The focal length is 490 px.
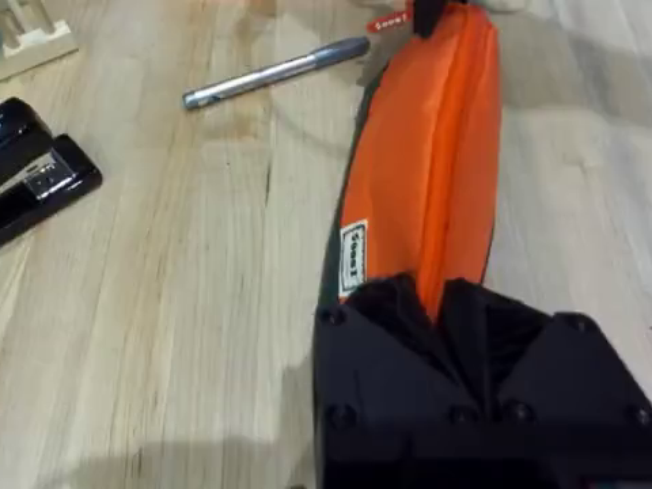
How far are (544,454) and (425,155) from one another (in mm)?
155

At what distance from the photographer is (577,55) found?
390mm

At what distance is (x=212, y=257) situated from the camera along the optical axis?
29.0 cm

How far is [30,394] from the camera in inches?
9.75

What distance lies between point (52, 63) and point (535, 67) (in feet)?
1.163

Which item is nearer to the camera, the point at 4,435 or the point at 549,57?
the point at 4,435

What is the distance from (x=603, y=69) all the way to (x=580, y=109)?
0.157ft

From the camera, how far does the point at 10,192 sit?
27.8cm

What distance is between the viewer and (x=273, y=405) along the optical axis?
256 millimetres

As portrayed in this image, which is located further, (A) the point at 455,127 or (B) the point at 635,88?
(B) the point at 635,88

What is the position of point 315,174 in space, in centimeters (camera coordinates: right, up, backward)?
(-0.7, 4.5, -32.1)

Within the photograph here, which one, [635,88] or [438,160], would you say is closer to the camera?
[438,160]

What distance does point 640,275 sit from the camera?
0.308m

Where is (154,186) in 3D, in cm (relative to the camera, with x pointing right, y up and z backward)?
(-10.8, 3.6, -30.8)

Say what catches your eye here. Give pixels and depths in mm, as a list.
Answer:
- silvery pen [277,72]: 347 mm

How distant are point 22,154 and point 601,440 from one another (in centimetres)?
27.9

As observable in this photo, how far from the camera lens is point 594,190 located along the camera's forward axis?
1.095 feet

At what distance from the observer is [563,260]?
30.9 cm
